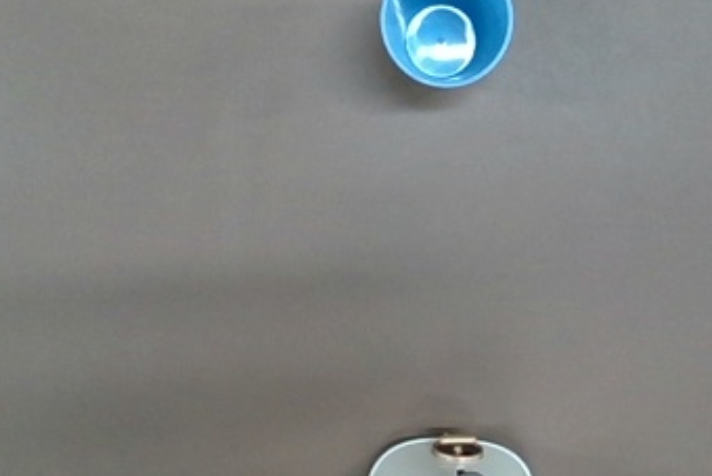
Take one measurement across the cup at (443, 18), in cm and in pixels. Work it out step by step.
Actual size ≈ 8.9 cm
Opposite edges: (382, 18), (512, 18)
Size in pixels = 512 - 382 = 130 px
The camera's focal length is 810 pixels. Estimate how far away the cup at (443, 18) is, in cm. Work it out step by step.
Depth = focal length · actual size / size in pixels = 810 · 8.9 / 130 = 55.5 cm
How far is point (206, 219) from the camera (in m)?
0.631
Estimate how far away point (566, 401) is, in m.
0.655
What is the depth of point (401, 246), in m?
0.634
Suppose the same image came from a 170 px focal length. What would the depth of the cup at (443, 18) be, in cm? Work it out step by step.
Depth = focal length · actual size / size in pixels = 170 · 8.9 / 130 = 11.6 cm
